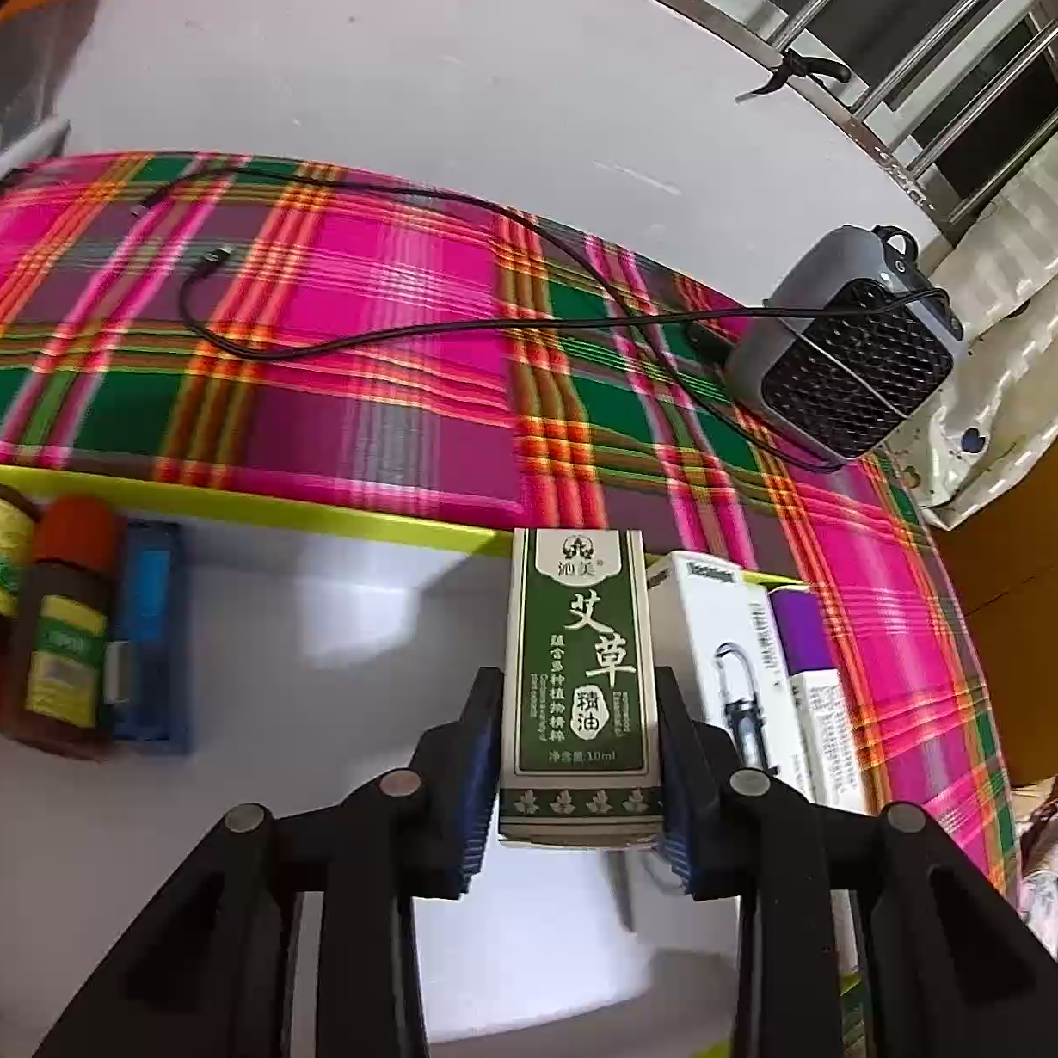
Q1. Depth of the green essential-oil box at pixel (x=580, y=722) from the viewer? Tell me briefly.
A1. Along the camera's viewing axis, the green essential-oil box at pixel (x=580, y=722) is 9.7 cm out.

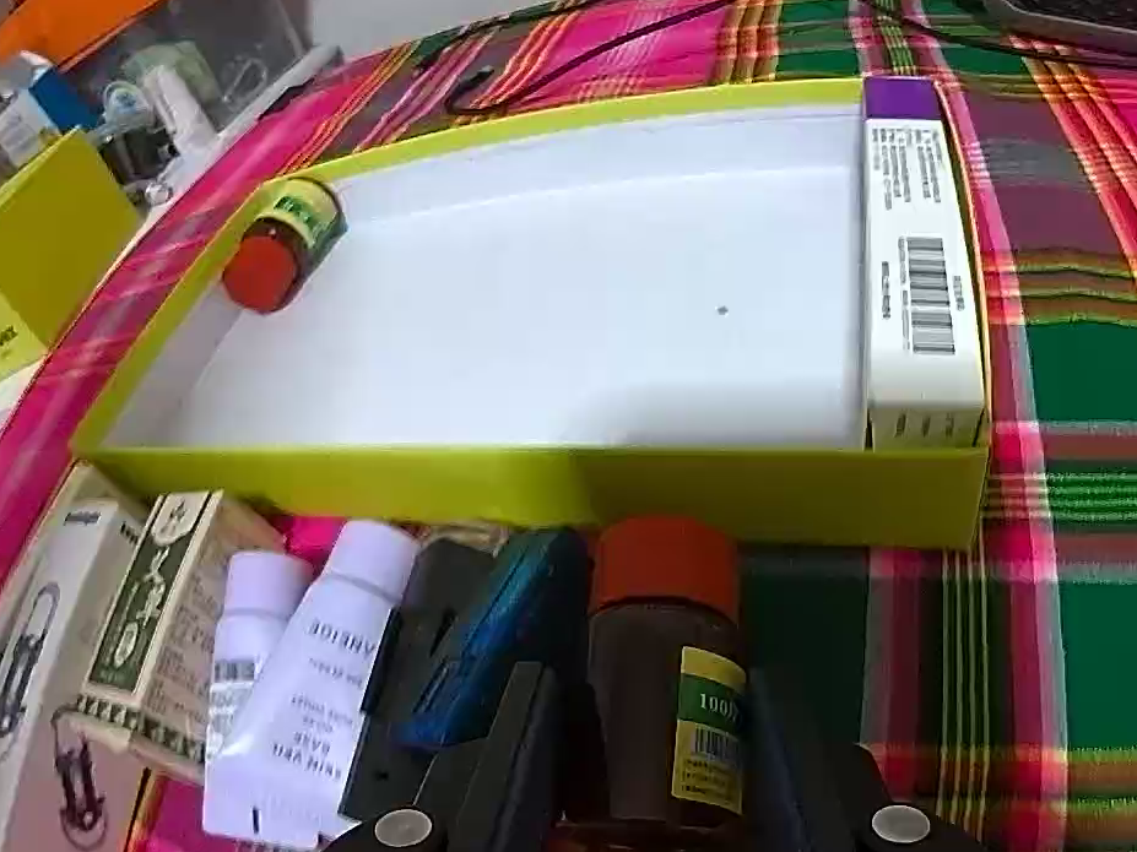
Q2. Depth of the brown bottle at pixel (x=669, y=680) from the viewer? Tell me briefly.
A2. Along the camera's viewing axis, the brown bottle at pixel (x=669, y=680) is 10.6 cm out.

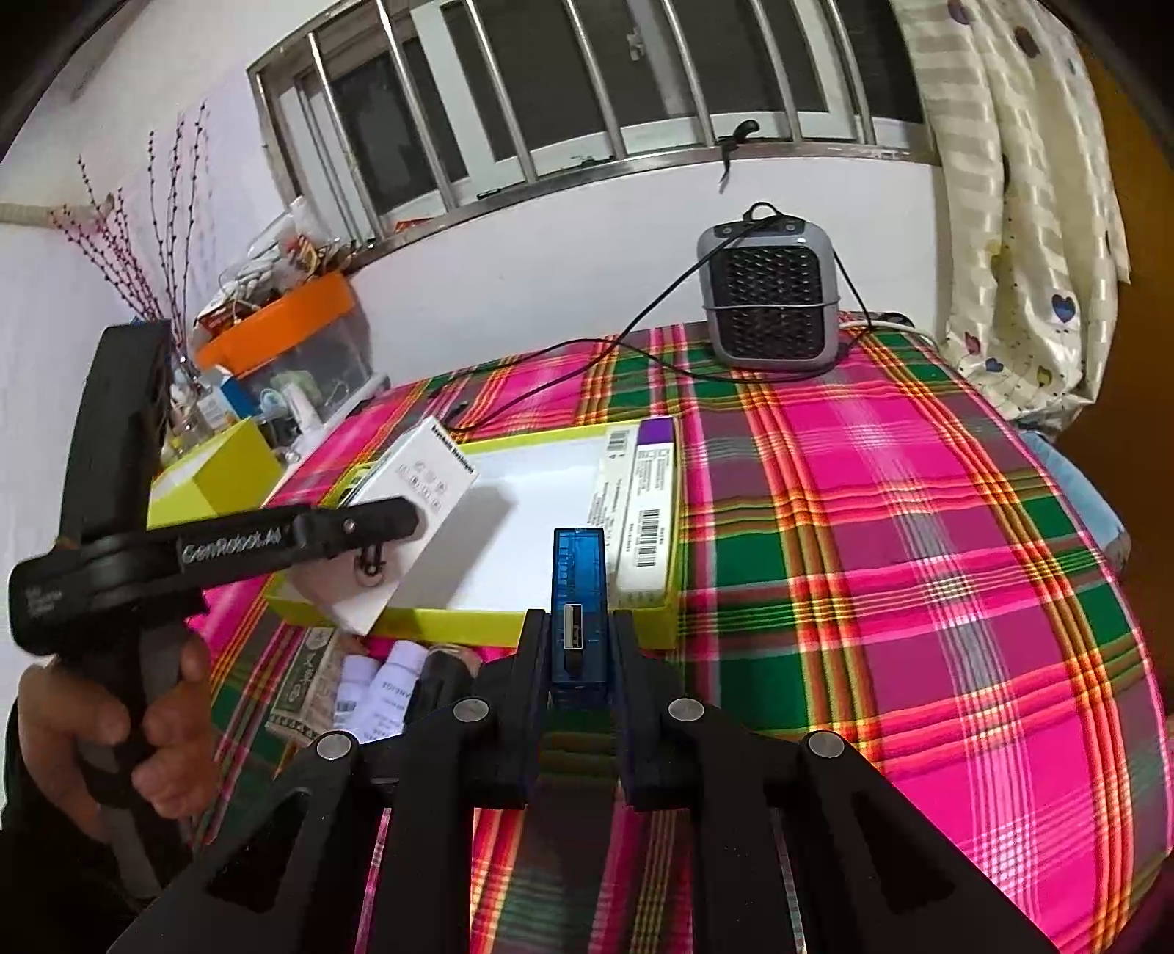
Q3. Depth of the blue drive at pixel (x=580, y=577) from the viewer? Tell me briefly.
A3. Along the camera's viewing axis, the blue drive at pixel (x=580, y=577) is 12.6 cm out.

